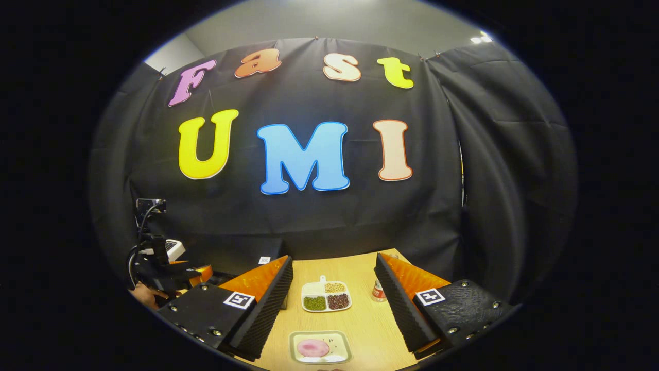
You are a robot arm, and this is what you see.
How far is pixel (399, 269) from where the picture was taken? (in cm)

10.7 cm

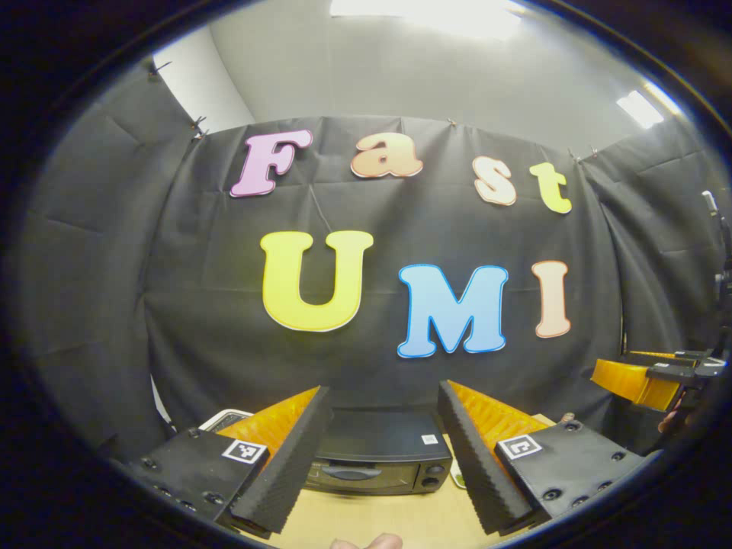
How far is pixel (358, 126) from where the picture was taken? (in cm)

80.1 cm

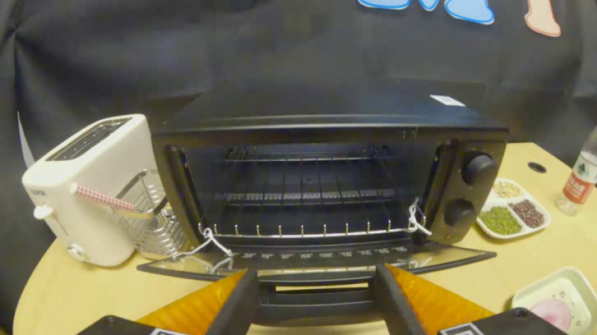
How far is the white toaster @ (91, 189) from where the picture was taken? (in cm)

24.5 cm

